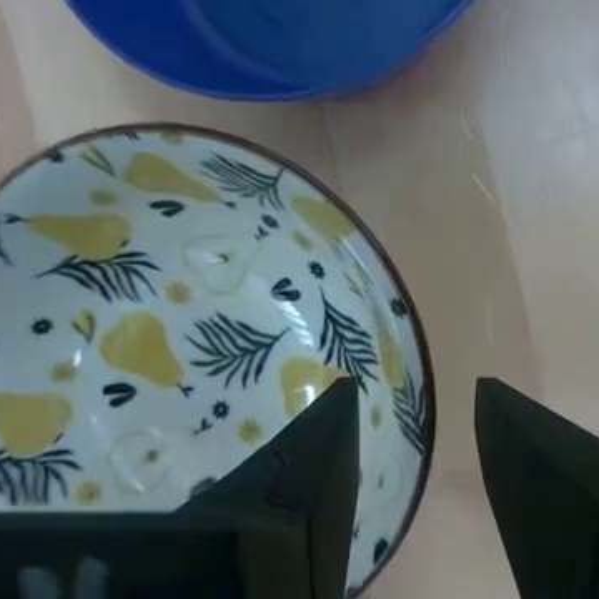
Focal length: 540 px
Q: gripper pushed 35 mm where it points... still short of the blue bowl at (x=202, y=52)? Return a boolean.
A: true
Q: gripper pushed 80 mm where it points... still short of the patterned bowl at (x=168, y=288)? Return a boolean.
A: false
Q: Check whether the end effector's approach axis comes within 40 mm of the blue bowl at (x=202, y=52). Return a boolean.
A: false
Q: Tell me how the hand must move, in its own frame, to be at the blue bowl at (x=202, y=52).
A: 57 mm to the left, 69 mm up, 72 mm forward
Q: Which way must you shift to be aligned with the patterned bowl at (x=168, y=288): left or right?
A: left
